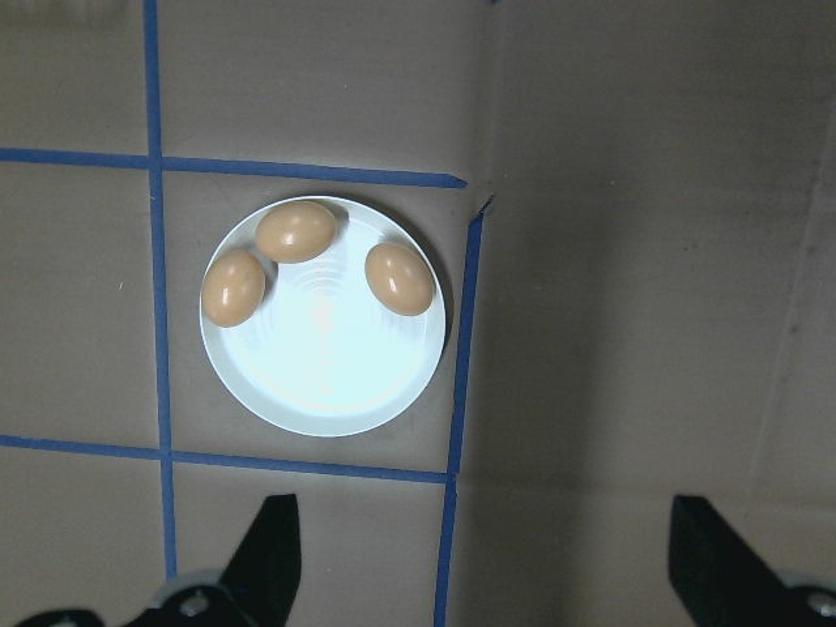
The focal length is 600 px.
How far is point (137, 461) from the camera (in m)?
0.503
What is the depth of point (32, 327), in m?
0.480
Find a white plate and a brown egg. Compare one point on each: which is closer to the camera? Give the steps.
White plate: pixel (323, 362), depth ≈ 46.6 cm
Brown egg: pixel (294, 234), depth ≈ 41.3 cm
Compare the depths: 41.3 < 46.6
Closer to the camera: brown egg
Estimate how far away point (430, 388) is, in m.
0.471
